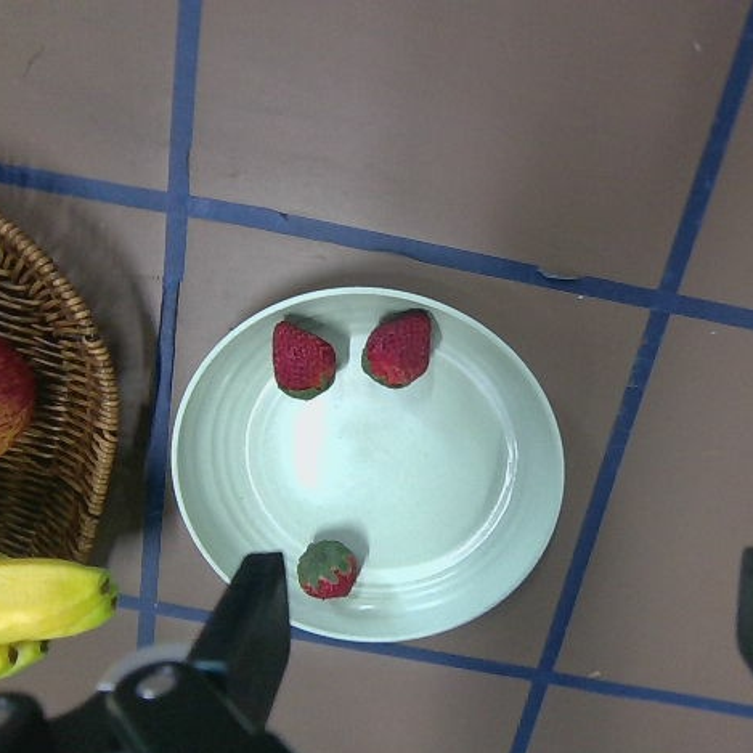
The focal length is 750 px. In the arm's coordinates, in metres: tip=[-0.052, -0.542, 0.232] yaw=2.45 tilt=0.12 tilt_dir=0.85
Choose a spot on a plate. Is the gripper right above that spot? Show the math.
Plate: at (525, 482)
Going straight down, the gripper lands at: (491, 314)
Gap right in the picture ≈ 0.016 m
Gap up in the picture ≈ -0.085 m
Picture right, in the arm's axes = (cos(yaw), sin(yaw)) = (cos(2.45), sin(2.45)) = (-0.770, 0.638)
Picture up, in the arm's axes = (-sin(yaw), cos(yaw)) = (-0.638, -0.770)
Move = gap right × picture right + gap up × picture up = 0.016 × (-0.770, 0.638) + (-0.085) × (-0.638, -0.770) = (0.042, 0.076) m
Target = tip + move = (-0.052, -0.542) + (0.042, 0.076) = (-0.010, -0.466) m
Length of the move = √(0.042² + 0.076²) = 0.087 m
Lined up (within 0.02 m)? 0.087 ≥ 0.02, so no
